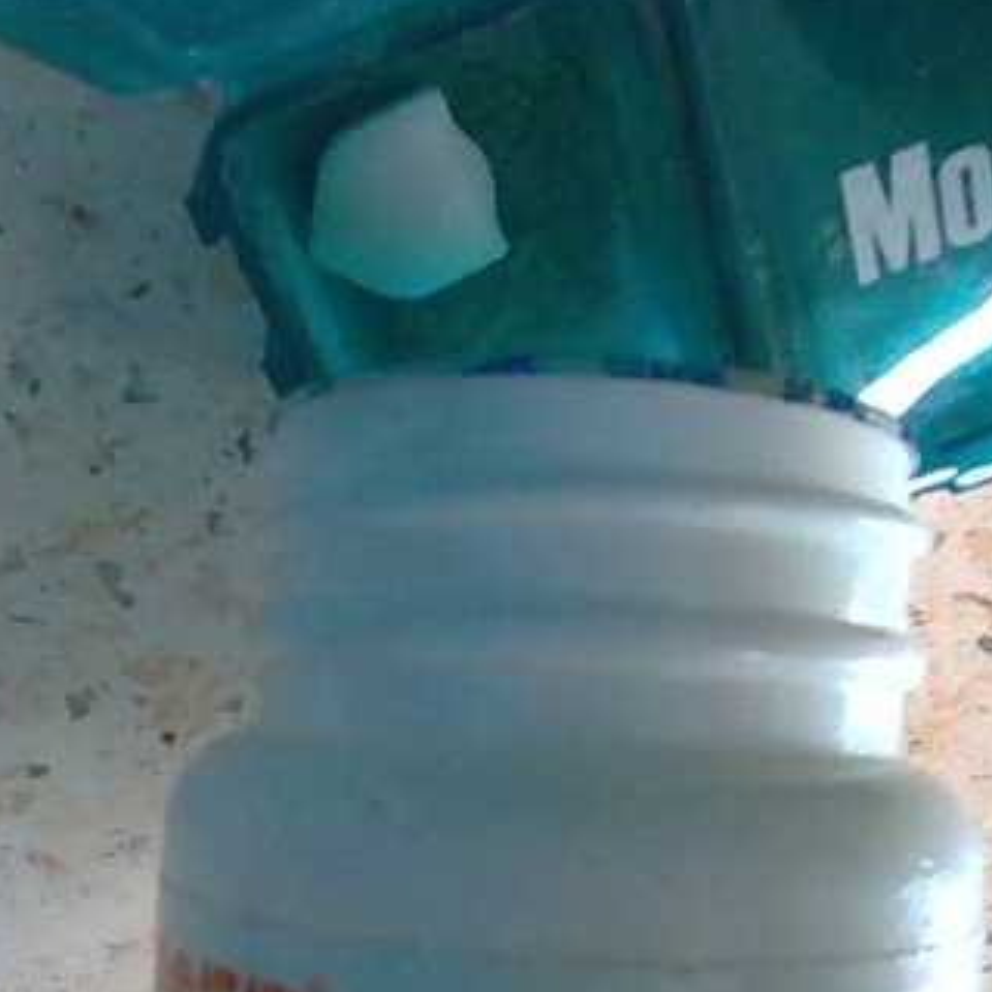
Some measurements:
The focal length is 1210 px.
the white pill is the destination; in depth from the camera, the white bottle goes farther
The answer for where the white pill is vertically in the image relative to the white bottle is up.
